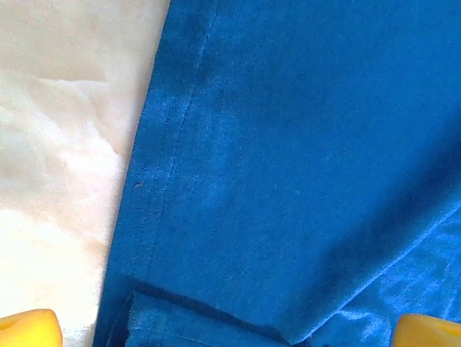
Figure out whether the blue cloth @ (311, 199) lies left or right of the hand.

Right

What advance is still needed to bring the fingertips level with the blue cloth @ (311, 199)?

Roughly 3.4 inches

